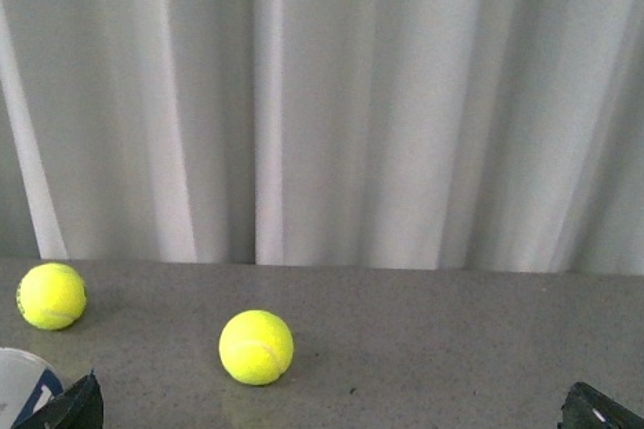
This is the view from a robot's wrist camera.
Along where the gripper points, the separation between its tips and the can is 0.236 metres.
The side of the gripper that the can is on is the left.
